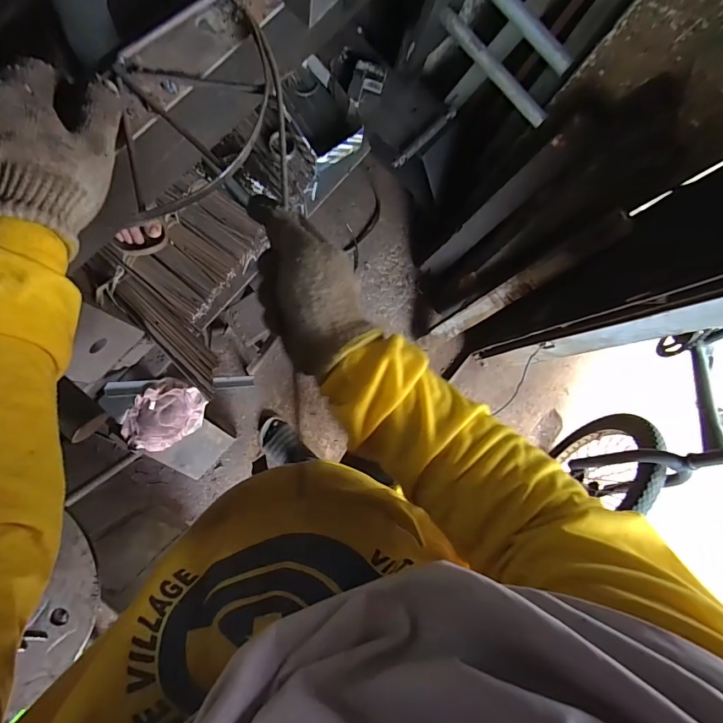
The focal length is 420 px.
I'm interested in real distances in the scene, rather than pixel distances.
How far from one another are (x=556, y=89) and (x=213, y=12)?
0.829 metres

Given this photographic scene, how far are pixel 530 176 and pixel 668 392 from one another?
746mm

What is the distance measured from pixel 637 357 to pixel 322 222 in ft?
3.481

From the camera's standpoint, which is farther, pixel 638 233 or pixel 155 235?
pixel 638 233

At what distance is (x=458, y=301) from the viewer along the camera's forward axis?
1.272 m

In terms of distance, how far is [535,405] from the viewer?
1443mm

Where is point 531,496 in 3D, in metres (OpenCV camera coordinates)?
(0.116, 0.092, 0.282)

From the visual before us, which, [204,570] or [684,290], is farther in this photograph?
[684,290]

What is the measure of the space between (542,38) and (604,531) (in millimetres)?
728

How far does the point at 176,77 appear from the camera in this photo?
34.4 cm

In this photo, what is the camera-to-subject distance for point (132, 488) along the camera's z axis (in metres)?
1.077

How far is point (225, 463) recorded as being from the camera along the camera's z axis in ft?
4.080

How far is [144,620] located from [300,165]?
0.910 m

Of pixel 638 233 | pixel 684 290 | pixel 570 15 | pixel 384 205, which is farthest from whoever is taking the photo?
pixel 384 205

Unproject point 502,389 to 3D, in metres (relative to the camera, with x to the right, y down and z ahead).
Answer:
(0.478, 0.099, 1.429)

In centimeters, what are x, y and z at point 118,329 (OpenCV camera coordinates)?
(-37.3, -4.7, 62.9)

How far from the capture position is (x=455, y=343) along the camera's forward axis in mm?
1367

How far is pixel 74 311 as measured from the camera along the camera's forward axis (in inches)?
11.51

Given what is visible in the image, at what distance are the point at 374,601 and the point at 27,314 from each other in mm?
265

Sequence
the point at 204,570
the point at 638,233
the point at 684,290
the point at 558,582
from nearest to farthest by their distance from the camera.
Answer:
1. the point at 558,582
2. the point at 204,570
3. the point at 684,290
4. the point at 638,233

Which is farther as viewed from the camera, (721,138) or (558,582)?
(721,138)

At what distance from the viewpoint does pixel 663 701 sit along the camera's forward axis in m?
0.136

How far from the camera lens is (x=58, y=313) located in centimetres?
27.8
